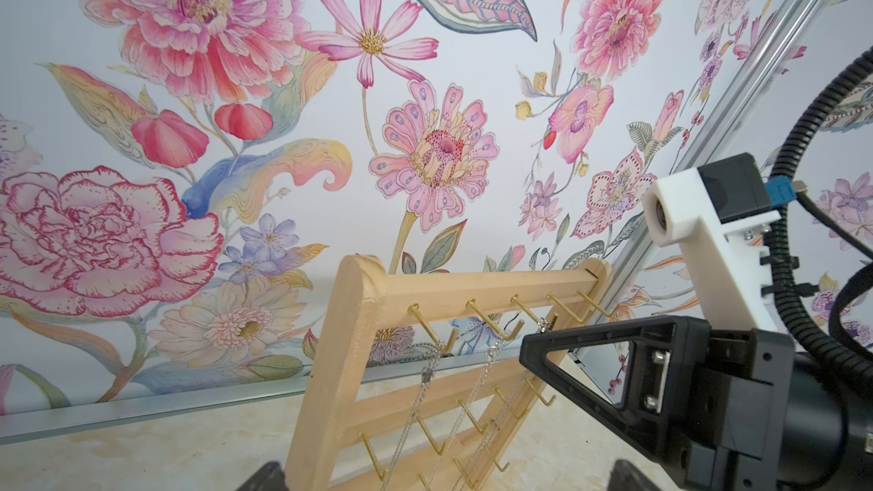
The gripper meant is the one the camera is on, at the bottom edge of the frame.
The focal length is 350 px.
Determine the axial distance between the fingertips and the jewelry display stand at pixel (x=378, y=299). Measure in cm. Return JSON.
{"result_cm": 6.6}
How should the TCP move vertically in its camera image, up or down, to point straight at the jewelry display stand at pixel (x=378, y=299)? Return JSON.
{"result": "up"}
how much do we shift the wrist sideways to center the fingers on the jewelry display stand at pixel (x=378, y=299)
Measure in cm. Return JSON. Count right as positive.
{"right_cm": -3.0}
